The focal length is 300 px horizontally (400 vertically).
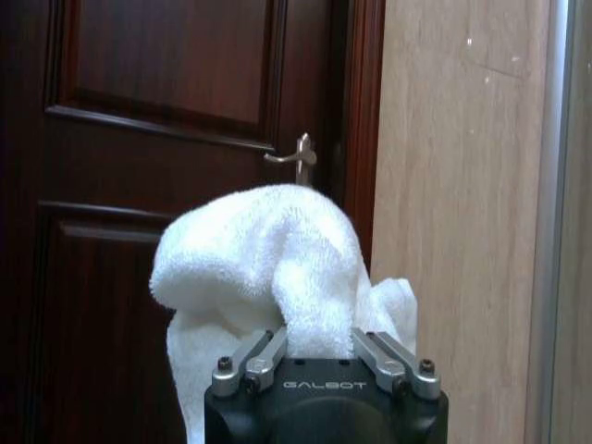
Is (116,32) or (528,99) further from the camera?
(528,99)

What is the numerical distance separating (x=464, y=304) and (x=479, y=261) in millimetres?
88

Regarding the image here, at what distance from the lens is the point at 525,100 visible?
0.78m

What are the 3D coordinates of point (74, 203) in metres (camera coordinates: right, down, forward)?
(-0.444, -0.032, 0.587)

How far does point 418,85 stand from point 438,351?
0.46 m

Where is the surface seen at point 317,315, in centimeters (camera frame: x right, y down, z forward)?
(0.9, 4.0, 17.7)

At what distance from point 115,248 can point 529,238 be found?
0.98 metres

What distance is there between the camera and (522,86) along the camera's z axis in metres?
0.77

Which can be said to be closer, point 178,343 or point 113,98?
point 178,343

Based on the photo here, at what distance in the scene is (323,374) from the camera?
0.482 feet

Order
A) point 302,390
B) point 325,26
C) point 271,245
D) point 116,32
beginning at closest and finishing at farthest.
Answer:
point 302,390
point 271,245
point 116,32
point 325,26

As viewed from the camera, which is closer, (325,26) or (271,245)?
(271,245)

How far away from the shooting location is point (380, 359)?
147 mm

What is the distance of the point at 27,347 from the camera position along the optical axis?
56.9cm

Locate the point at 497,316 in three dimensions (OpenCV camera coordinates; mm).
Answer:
(483, 171, 752)

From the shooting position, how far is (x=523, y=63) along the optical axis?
77.3cm

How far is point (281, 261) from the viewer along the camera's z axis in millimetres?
190

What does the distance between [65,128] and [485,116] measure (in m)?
0.92

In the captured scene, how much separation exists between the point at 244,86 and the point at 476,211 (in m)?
0.59

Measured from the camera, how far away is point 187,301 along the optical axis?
0.669 feet

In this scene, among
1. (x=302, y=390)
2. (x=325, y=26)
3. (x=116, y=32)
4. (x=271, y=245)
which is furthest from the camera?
(x=325, y=26)

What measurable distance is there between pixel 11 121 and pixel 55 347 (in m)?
0.33

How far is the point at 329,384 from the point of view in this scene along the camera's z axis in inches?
5.48
